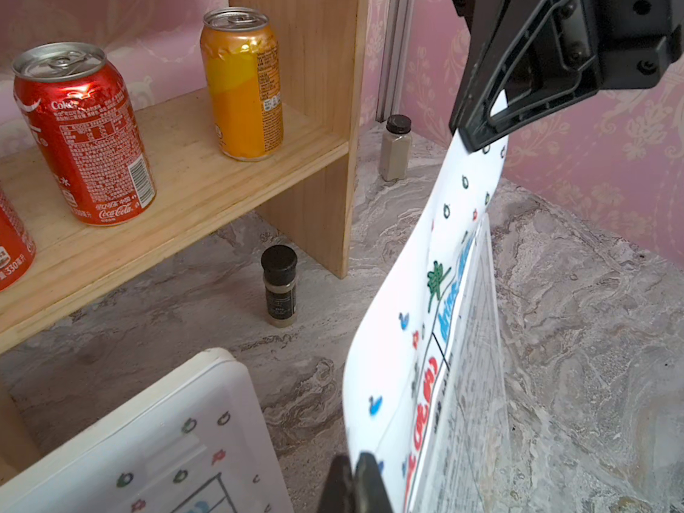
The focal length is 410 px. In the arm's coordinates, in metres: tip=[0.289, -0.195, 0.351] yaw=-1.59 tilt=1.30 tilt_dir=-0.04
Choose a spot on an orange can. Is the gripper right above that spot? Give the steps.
Orange can: pixel (239, 43)
Where the gripper would land: (355, 471)
Offset right in the image ≈ -0.091 m
Offset up in the image ≈ 0.303 m
Image right, in the arm's axes = (cos(yaw), sin(yaw)) = (cos(-1.59), sin(-1.59)) = (-0.019, -1.000)
Image up, in the arm's axes = (-sin(yaw), cos(yaw)) = (1.000, -0.019)
Move = offset right * image right + offset up * image up = -0.091 * (-0.019, -1.000) + 0.303 * (1.000, -0.019) = (0.305, 0.085) m
Goal = tip + move = (0.289, -0.195) + (0.305, 0.085) = (0.594, -0.110) m
Length of the move = sqrt(0.305^2 + 0.085^2) = 0.317 m
Lined up (within 0.02 m)? 0.317 >= 0.02, so no
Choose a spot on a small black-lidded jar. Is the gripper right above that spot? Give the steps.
Small black-lidded jar: pixel (280, 258)
Where the gripper would land: (355, 471)
Offset right in the image ≈ -0.071 m
Offset up in the image ≈ 0.299 m
Image right, in the arm's axes = (cos(yaw), sin(yaw)) = (cos(-1.59), sin(-1.59)) = (-0.019, -1.000)
Image up, in the arm's axes = (-sin(yaw), cos(yaw)) = (1.000, -0.019)
Move = offset right * image right + offset up * image up = -0.071 * (-0.019, -1.000) + 0.299 * (1.000, -0.019) = (0.300, 0.065) m
Goal = tip + move = (0.289, -0.195) + (0.300, 0.065) = (0.589, -0.130) m
Length of the move = sqrt(0.300^2 + 0.065^2) = 0.307 m
Lined up (within 0.02 m)? 0.307 >= 0.02, so no
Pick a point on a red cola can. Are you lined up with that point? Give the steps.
Red cola can: pixel (73, 101)
Where the gripper would land: (355, 471)
Offset right in the image ≈ -0.177 m
Offset up in the image ≈ 0.210 m
Image right, in the arm's axes = (cos(yaw), sin(yaw)) = (cos(-1.59), sin(-1.59)) = (-0.019, -1.000)
Image up, in the arm's axes = (-sin(yaw), cos(yaw)) = (1.000, -0.019)
Move = offset right * image right + offset up * image up = -0.177 * (-0.019, -1.000) + 0.210 * (1.000, -0.019) = (0.213, 0.173) m
Goal = tip + move = (0.289, -0.195) + (0.213, 0.173) = (0.502, -0.022) m
Length of the move = sqrt(0.213^2 + 0.173^2) = 0.274 m
Lined up (within 0.02 m)? 0.274 >= 0.02, so no
